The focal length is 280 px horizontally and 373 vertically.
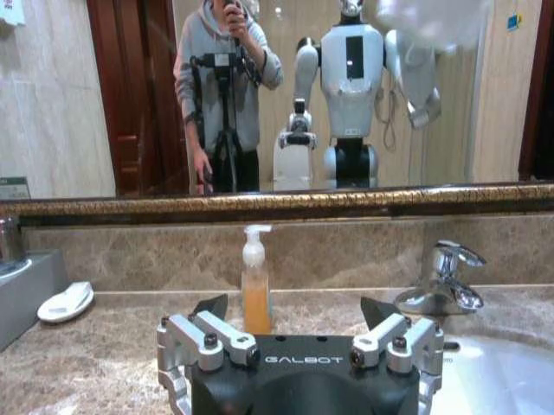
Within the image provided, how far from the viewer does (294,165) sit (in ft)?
5.827

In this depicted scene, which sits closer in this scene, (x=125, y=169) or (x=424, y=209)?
(x=424, y=209)

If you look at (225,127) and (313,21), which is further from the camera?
(313,21)

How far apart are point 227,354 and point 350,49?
1018 mm

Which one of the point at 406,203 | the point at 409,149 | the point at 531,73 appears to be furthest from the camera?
the point at 409,149

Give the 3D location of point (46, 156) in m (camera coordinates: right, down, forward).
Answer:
(-0.641, -0.106, 0.745)

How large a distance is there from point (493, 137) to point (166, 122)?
73.51 inches

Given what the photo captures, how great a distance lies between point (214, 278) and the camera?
1.726ft

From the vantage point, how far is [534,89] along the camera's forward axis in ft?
4.391

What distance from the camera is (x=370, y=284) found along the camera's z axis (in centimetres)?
51.4

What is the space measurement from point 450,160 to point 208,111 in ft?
5.648

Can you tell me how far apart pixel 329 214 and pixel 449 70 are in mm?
2036

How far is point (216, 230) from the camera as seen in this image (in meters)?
0.512

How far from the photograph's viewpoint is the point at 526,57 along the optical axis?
1401 mm

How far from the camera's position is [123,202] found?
1.685ft

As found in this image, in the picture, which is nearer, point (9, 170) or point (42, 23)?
point (9, 170)

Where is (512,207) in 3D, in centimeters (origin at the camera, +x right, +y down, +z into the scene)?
(39.5, -0.3, 48.1)

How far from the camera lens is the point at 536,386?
386 millimetres

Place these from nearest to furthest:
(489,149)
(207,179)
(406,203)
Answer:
(406,203) → (207,179) → (489,149)

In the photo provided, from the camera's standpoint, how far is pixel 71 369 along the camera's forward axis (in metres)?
0.387

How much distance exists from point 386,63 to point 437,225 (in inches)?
27.46

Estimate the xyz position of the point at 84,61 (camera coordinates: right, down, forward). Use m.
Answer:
(-0.634, -0.353, 0.880)

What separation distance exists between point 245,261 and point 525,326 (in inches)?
16.81
